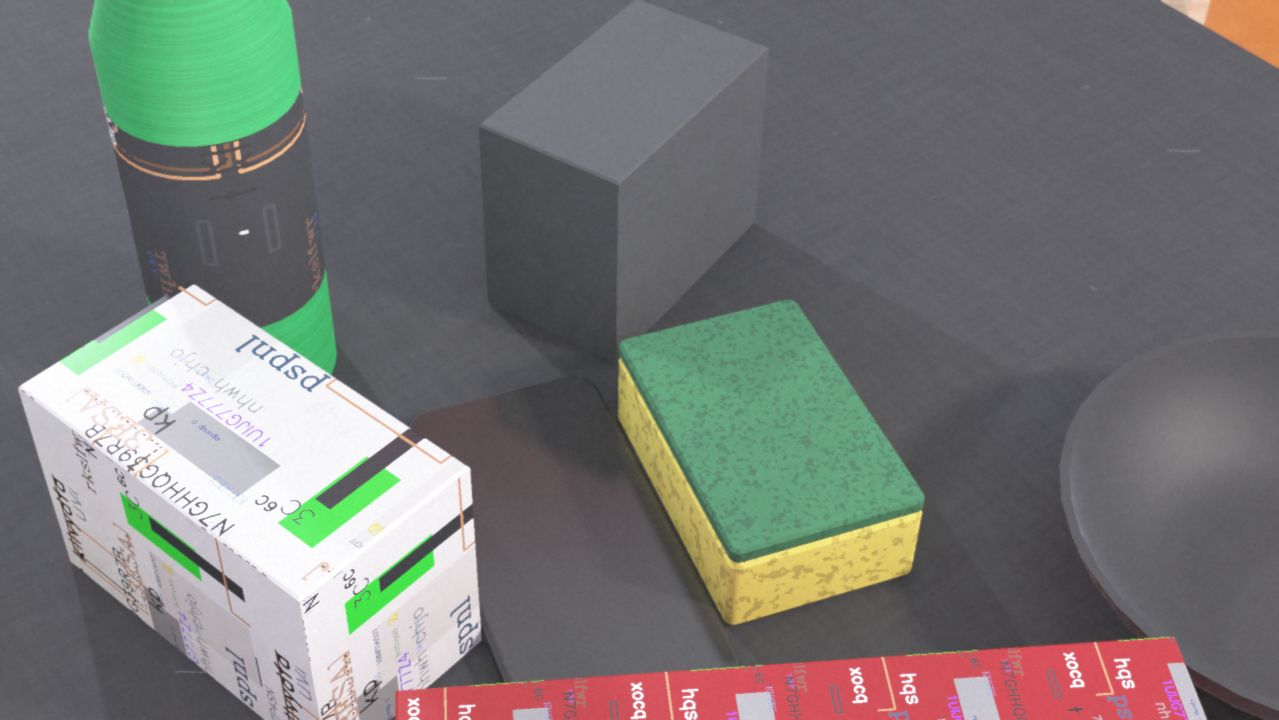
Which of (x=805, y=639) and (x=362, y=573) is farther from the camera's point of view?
(x=805, y=639)

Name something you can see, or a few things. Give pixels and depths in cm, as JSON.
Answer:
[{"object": "phone", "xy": [573, 541], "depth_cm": 56.7}]

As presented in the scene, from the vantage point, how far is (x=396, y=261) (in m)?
0.677

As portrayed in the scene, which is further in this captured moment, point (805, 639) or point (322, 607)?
point (805, 639)

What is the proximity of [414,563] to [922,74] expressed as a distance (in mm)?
377

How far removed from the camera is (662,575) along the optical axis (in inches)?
21.96

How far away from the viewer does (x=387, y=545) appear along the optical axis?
0.481 meters

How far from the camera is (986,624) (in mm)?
557

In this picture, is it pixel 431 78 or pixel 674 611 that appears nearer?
pixel 674 611

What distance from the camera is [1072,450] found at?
55.6cm

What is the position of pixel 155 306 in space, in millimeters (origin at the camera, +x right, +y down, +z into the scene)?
(-145, -16, 540)

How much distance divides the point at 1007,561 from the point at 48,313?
350 mm

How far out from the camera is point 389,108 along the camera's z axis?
0.748m

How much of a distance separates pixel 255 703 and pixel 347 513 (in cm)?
7.9

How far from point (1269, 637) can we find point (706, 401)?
0.186m

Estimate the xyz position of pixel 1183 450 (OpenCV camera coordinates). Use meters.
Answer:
(0.179, 0.030, 0.594)

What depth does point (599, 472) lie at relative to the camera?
1.932 feet

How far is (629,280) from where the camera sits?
620mm
